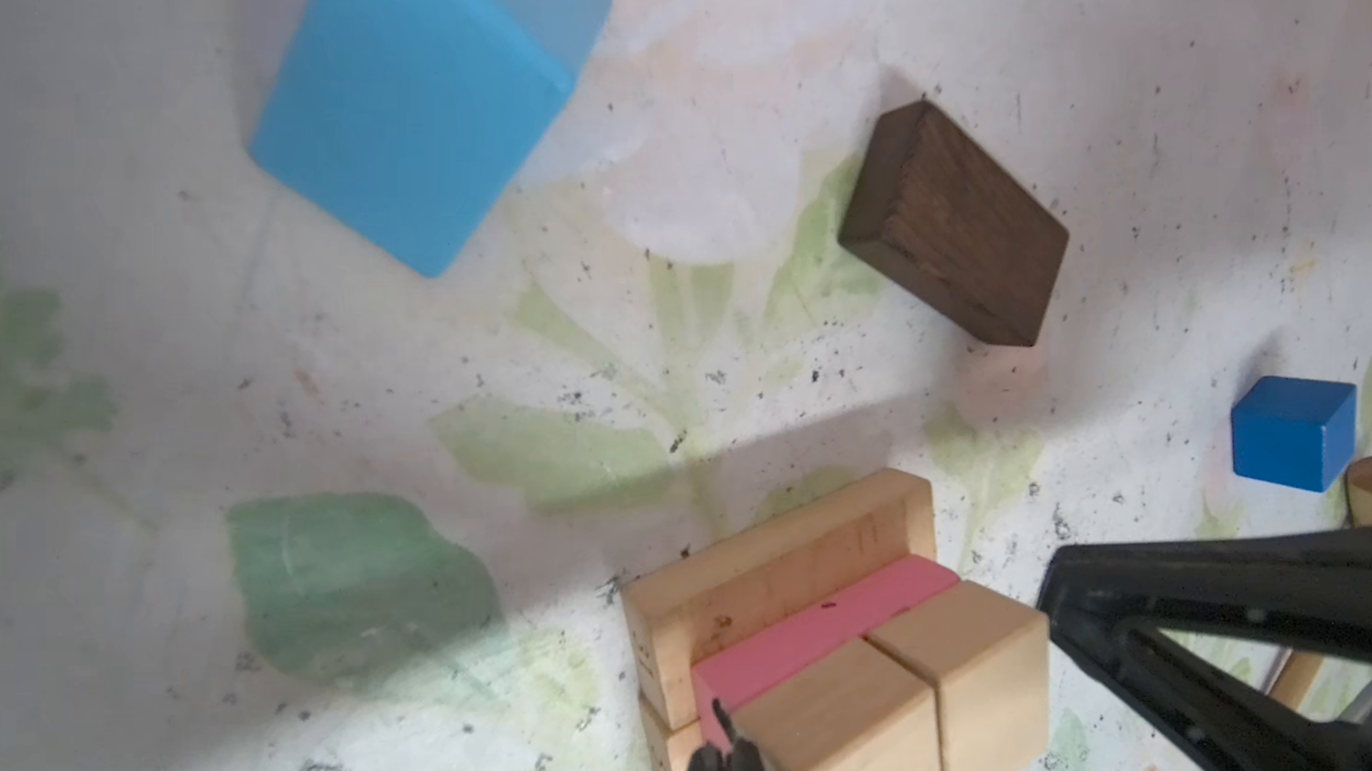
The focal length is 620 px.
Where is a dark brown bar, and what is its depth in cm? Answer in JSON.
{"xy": [953, 222], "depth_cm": 13.6}
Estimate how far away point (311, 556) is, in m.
0.10
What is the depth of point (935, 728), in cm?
10.5
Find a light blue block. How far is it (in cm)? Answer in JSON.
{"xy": [422, 85], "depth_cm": 7.9}
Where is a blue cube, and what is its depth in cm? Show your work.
Pixel: (1292, 431)
Opposite edges: (1288, 486), (1297, 378)
Size in pixels = √((1297 − 1288)² + (486 − 378)²) = 108 px
Physical size ≈ 4.1 cm
Distance from the camera = focal length × physical size ÷ size in pixels = 620 × 4.1 ÷ 108 = 23.5 cm
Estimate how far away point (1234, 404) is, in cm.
25.3
